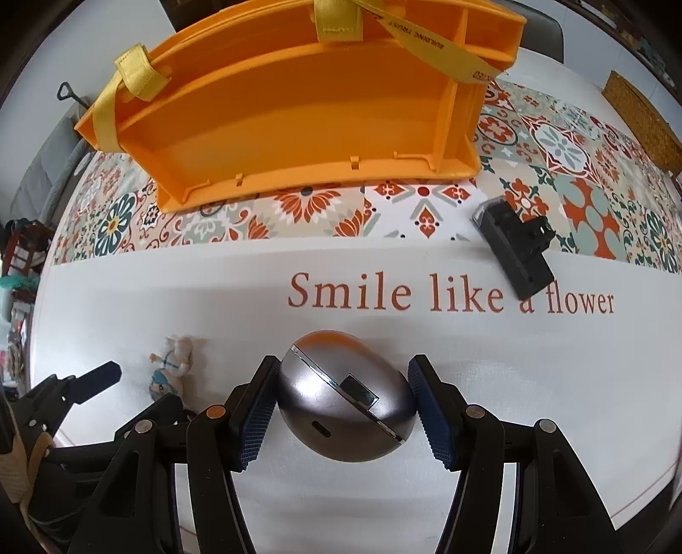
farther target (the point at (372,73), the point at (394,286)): the point at (394,286)
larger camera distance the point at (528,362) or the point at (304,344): the point at (528,362)
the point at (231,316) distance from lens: 0.17m
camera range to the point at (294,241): 0.19m
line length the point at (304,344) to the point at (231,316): 0.10m
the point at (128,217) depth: 0.23m
